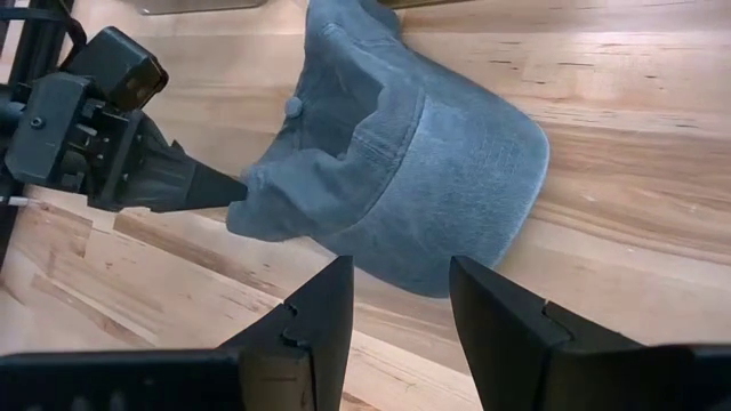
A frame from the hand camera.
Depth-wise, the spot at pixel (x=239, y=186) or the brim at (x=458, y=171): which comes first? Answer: the brim at (x=458, y=171)
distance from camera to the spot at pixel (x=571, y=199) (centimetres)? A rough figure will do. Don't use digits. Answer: twenty-three centimetres
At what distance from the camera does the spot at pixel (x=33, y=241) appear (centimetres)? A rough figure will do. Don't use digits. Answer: forty-seven centimetres
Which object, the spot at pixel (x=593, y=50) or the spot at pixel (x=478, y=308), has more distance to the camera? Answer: the spot at pixel (x=593, y=50)
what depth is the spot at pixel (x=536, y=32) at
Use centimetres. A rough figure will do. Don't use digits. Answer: twenty-five centimetres
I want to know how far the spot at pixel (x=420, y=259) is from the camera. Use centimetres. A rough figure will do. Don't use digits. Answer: twenty-two centimetres
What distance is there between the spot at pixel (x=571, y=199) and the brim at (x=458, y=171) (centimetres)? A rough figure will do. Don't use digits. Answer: eight centimetres
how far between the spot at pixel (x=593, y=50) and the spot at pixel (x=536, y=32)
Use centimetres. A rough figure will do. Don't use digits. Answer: four centimetres
